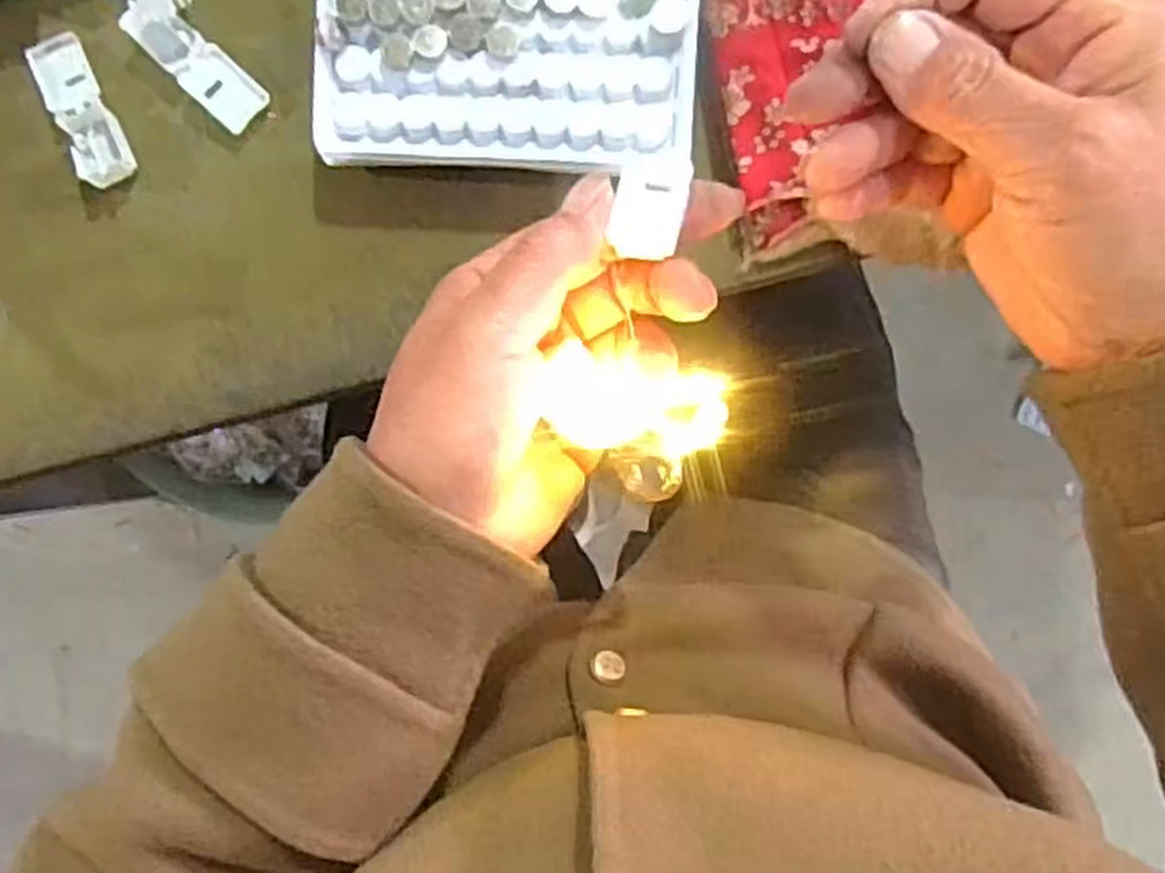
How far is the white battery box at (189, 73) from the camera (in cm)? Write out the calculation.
Opposite edges: (128, 1), (257, 121)
True span ≈ 6.3 cm
Apparent span = √((257 − 128)² + (121 − 1)²) = 176 px
Focal length ≈ 910 px
Depth = focal length × true span / apparent span = 910 × 6.3 / 176 = 32.6 cm
